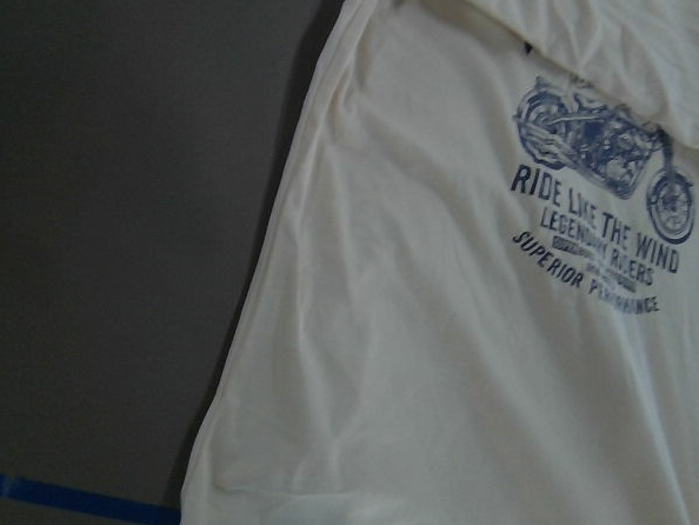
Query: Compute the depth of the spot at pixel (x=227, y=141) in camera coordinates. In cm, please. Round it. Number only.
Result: 25
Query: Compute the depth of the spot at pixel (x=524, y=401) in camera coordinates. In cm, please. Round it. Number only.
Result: 33
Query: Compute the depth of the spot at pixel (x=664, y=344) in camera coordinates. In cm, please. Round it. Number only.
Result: 37
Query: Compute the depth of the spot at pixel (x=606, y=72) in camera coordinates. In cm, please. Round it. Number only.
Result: 32
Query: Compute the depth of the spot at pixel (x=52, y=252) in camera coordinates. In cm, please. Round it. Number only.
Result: 23
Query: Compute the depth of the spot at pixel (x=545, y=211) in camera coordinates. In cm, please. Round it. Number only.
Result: 32
